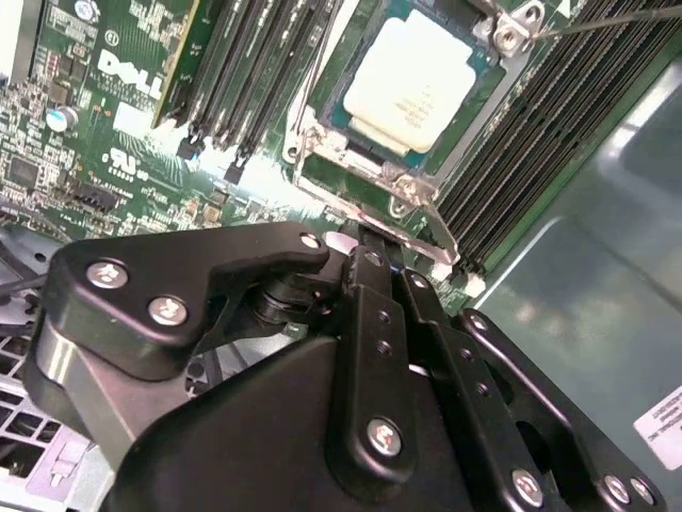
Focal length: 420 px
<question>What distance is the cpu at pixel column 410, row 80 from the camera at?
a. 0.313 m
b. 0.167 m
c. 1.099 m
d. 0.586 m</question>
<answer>b. 0.167 m</answer>
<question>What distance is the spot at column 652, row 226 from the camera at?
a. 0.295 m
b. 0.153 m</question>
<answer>b. 0.153 m</answer>
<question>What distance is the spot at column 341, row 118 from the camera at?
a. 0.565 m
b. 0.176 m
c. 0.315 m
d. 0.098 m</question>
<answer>b. 0.176 m</answer>
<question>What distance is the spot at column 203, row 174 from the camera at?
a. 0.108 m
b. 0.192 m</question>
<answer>b. 0.192 m</answer>
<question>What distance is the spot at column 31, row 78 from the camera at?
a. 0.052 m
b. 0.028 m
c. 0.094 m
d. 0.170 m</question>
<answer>d. 0.170 m</answer>
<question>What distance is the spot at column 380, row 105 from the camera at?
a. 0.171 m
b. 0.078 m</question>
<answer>a. 0.171 m</answer>
